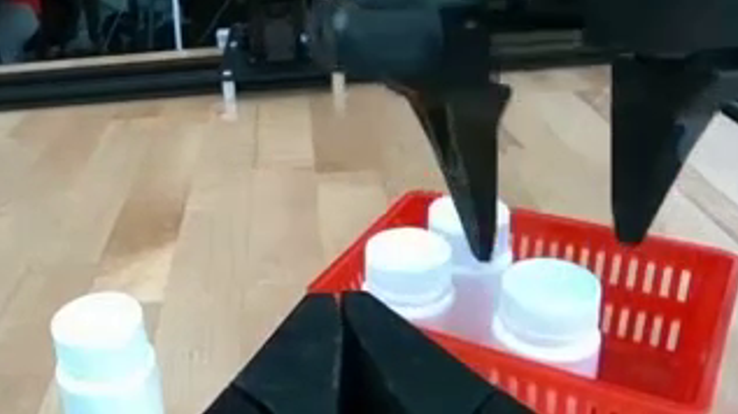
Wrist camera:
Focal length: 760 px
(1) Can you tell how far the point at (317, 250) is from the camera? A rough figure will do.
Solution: 47cm.
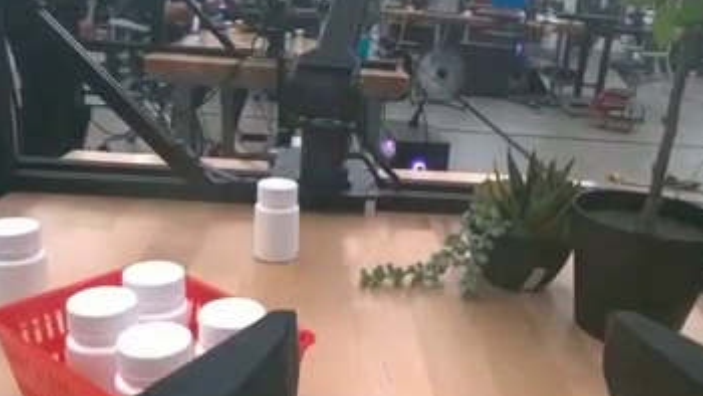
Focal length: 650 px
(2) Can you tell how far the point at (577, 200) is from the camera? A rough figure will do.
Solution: 51cm.
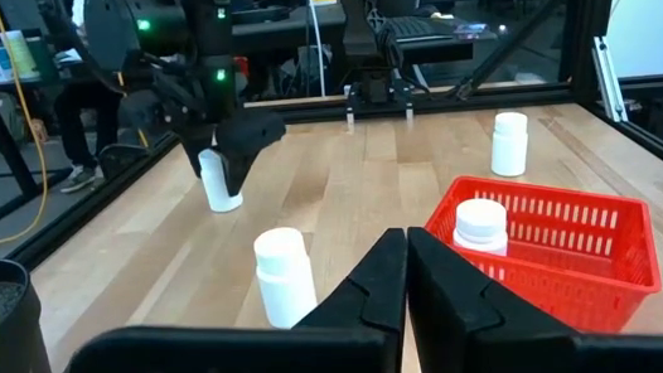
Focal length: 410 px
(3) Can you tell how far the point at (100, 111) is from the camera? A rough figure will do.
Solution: 240cm.
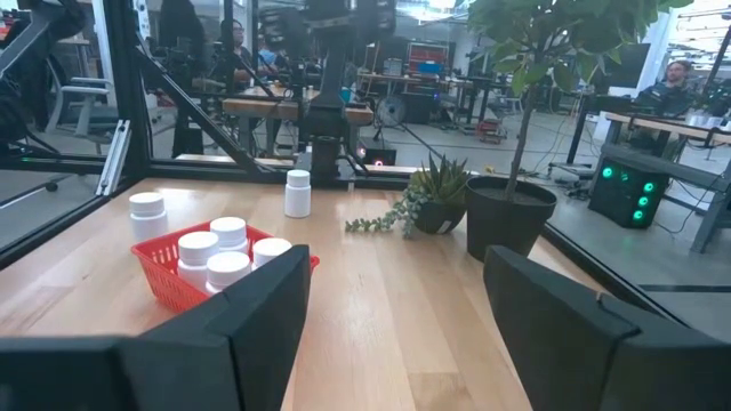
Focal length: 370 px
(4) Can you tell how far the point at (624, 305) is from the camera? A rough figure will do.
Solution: 7cm.
